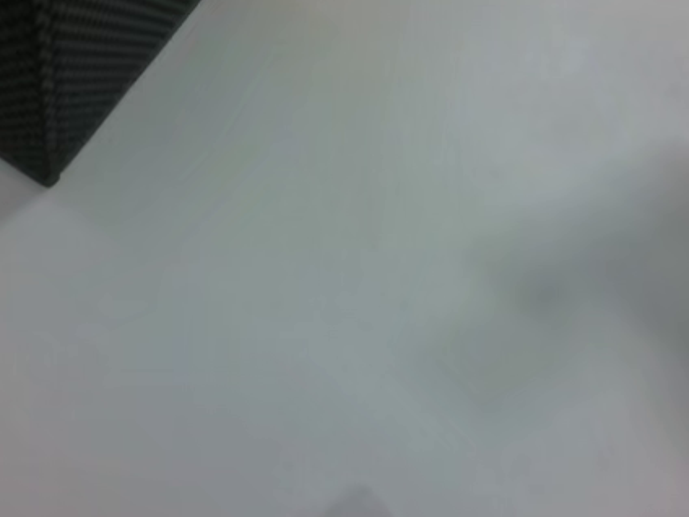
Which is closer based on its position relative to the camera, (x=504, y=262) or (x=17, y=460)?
(x=17, y=460)

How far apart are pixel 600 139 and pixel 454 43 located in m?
0.04

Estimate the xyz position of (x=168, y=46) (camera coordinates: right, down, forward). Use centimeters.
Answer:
(-3.9, -4.7, 21.6)

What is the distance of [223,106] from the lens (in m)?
0.21

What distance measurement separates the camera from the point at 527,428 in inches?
8.41

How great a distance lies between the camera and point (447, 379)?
0.21 m

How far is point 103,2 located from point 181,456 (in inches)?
3.53

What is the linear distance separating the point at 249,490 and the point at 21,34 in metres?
0.10

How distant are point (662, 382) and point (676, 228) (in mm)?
36

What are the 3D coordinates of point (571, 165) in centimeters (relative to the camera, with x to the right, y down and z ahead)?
(5.2, -2.2, 23.2)

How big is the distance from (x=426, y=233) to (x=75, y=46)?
9.2cm

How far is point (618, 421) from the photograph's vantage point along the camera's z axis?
0.718 ft

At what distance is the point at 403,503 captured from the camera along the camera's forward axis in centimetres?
20.3

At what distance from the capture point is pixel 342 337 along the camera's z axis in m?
0.21

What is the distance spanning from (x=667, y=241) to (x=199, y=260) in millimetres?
107

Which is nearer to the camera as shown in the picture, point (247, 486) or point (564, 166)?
point (247, 486)

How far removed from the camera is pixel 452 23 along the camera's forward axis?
0.768 feet

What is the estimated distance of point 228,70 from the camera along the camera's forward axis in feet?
0.71

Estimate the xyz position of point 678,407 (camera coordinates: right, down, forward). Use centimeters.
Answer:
(7.2, 3.2, 22.3)

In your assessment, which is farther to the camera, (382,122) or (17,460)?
(382,122)

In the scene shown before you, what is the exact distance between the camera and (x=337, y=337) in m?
0.21
